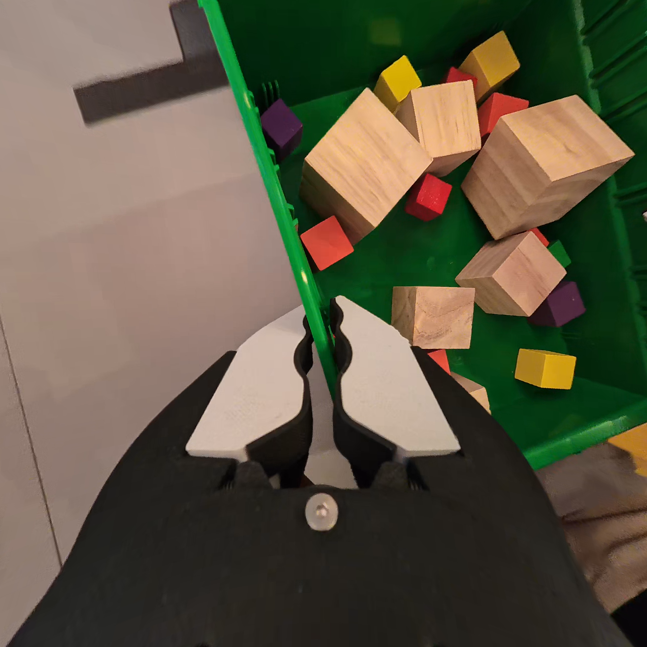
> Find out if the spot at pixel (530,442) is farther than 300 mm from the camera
no
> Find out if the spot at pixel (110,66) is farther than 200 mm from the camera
yes
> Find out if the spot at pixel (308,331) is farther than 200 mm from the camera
no
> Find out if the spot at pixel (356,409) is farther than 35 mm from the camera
yes
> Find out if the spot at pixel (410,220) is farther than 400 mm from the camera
no
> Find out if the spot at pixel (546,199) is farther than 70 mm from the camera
yes
